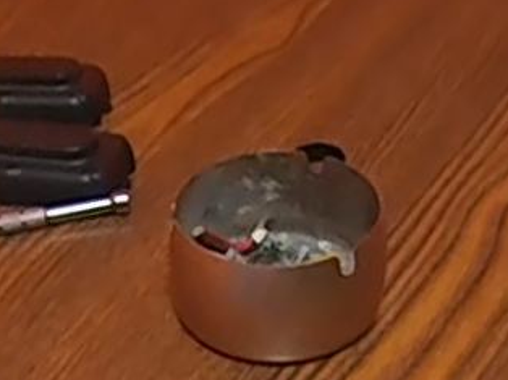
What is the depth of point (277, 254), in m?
0.385
